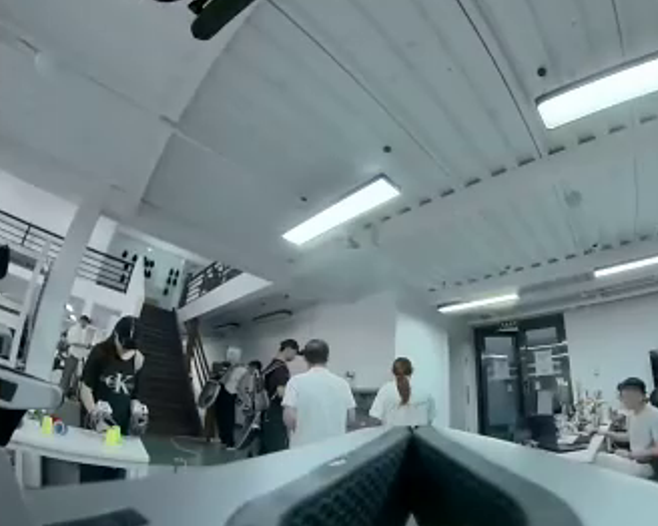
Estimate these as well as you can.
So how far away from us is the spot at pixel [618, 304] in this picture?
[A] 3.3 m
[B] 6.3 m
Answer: A
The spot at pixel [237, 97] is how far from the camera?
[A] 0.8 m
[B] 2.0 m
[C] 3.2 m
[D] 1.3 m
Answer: B
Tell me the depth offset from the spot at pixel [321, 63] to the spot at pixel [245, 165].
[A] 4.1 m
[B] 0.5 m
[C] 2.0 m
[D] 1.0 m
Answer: D
